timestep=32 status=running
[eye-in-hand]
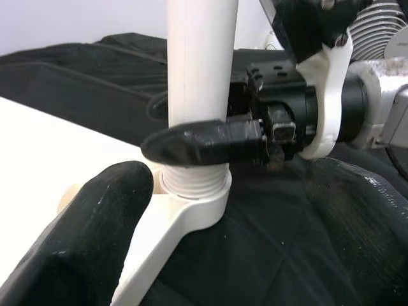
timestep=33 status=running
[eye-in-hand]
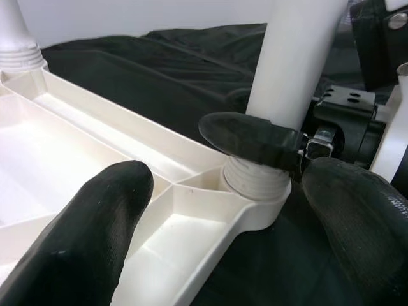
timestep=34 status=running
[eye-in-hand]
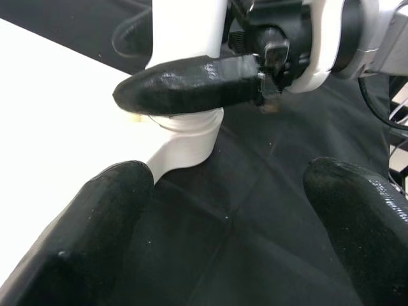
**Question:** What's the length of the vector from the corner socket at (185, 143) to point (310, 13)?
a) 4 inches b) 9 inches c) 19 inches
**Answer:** a) 4 inches

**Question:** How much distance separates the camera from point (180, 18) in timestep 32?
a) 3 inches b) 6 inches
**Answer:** b) 6 inches

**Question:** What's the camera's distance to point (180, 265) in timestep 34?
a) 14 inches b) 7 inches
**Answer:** b) 7 inches

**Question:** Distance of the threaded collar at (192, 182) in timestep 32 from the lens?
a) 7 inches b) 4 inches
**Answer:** a) 7 inches

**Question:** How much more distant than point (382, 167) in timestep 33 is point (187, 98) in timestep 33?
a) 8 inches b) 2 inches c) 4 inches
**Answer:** a) 8 inches

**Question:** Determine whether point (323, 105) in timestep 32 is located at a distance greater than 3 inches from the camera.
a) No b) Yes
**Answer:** b) Yes

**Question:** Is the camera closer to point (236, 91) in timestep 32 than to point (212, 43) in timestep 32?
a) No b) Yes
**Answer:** a) No

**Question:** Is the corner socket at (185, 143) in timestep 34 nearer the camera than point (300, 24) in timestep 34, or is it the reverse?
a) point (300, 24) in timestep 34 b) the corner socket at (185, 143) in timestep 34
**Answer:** a) point (300, 24) in timestep 34

